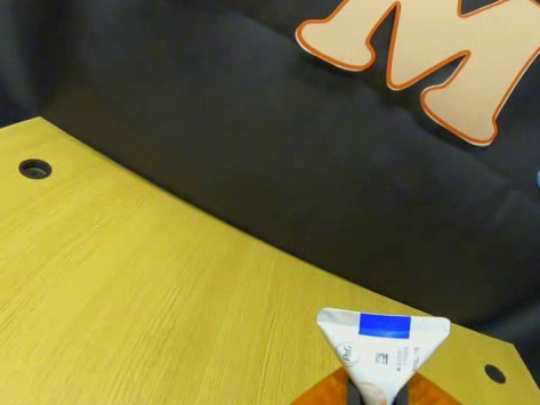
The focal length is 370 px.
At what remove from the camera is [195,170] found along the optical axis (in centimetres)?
56.5

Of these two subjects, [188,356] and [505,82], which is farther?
[505,82]

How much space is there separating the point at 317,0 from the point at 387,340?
1.557 feet

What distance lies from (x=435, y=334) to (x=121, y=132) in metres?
0.57

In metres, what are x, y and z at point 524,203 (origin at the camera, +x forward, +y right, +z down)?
(0.488, 0.408, -0.003)

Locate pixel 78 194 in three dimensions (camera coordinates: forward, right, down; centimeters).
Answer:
(48.1, -28.5, -1.7)

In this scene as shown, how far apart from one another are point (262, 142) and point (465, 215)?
13.37 inches

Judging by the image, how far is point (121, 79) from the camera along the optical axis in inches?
20.17

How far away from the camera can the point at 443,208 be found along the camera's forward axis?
0.52 meters

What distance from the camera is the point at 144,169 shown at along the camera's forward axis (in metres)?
0.58

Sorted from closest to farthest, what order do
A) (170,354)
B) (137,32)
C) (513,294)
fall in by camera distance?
(170,354) → (137,32) → (513,294)

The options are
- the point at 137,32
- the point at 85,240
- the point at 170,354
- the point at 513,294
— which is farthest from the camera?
the point at 513,294

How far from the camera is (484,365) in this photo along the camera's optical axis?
1.614ft

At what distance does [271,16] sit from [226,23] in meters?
0.06

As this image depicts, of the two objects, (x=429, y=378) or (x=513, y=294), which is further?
(x=513, y=294)

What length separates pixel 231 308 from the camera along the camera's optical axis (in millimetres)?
435

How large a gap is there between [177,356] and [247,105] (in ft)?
1.22

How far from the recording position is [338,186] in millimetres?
534

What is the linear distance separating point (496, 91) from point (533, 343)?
59.1 centimetres

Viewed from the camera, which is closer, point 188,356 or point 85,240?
point 188,356

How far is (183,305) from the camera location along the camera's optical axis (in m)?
0.40

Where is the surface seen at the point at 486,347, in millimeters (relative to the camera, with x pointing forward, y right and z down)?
(550, 393, 318)

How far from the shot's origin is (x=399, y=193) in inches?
20.49
